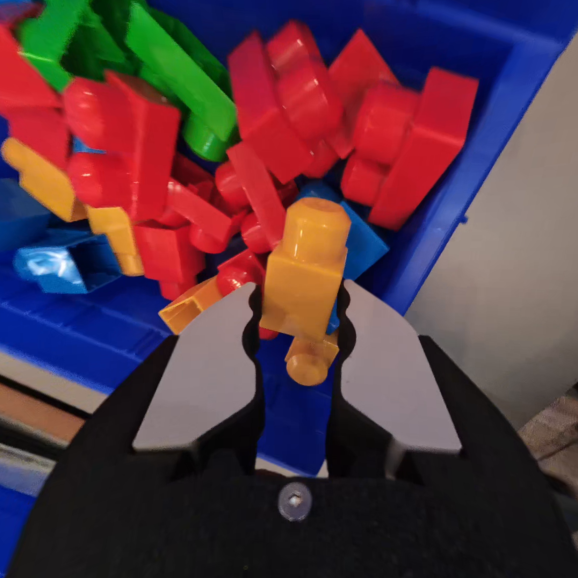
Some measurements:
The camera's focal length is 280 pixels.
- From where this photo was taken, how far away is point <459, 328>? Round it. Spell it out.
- twenty centimetres
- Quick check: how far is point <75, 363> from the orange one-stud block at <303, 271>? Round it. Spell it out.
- fifteen centimetres
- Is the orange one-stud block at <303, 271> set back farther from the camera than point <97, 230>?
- no
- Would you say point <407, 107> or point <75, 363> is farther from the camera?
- point <75, 363>
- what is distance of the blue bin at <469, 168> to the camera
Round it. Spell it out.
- twelve centimetres
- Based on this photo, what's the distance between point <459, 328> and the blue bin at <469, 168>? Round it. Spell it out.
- twelve centimetres
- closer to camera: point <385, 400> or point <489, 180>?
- point <385, 400>
